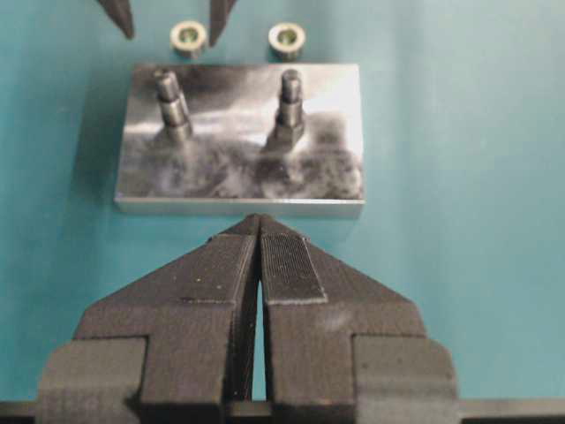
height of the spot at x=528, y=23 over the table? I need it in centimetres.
0.0
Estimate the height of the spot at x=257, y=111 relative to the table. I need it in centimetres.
2.3
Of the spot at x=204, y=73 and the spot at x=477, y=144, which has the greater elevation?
spot at x=204, y=73
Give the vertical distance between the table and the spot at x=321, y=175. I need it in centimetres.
2.3
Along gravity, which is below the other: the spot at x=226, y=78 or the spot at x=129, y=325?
spot at x=226, y=78
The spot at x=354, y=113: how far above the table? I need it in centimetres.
2.3
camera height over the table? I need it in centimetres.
32.2
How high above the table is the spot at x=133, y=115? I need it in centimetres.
2.3
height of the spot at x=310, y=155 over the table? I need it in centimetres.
2.3
